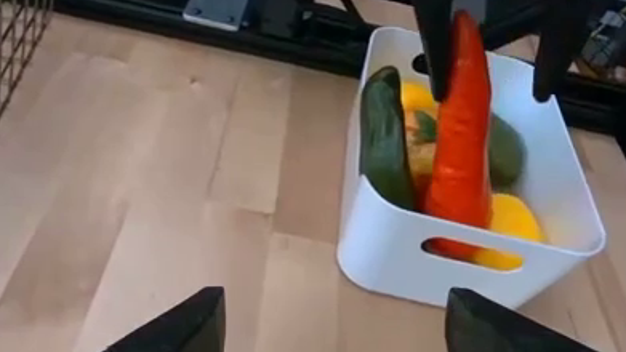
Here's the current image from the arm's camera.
Operator: Depth estimate for the cucumber at pixel (x=385, y=136), please. Roughly is fine. Reply in plain English.
Robot: The cucumber at pixel (x=385, y=136) sits 31cm from the camera.
Operator: Of the two, the carrot at pixel (x=460, y=119) and the tray at pixel (x=562, y=183), which is closest to the camera? Reply in plain English.
Robot: Depth-wise, of the carrot at pixel (x=460, y=119) and the tray at pixel (x=562, y=183), the nearer is the carrot.
Operator: Has pixel (x=621, y=330) got more than 74cm of space between it and the camera? Return a boolean.
Robot: false
Operator: Distance to pixel (x=224, y=189) exceeds distance to pixel (x=476, y=277) by how much? Roughly is fine. Reply in plain English.
Robot: The additional distance from the camera to pixel (x=224, y=189), beyond pixel (x=476, y=277), is 6cm.
